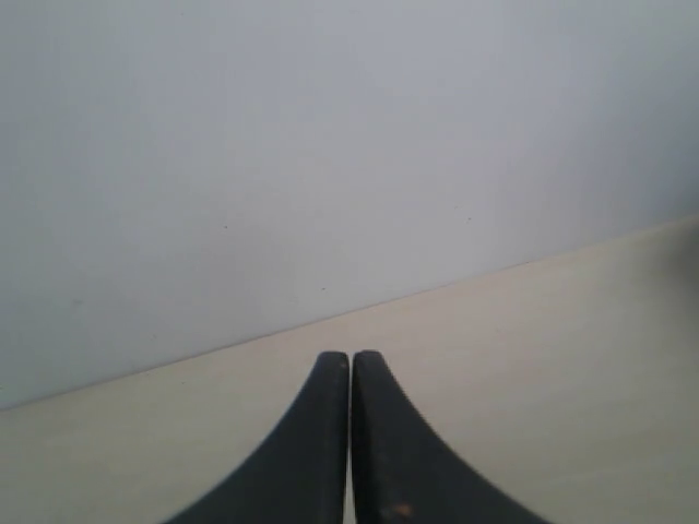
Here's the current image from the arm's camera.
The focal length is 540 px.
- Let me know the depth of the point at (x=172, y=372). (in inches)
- around 27.8 inches
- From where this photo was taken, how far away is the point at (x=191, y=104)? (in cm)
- around 62.1 centimeters
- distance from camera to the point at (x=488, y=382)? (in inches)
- around 19.2 inches
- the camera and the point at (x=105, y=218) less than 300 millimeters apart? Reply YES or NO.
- NO
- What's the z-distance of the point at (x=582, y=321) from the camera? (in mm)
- around 533 millimeters
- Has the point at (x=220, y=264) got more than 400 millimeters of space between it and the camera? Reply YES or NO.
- YES
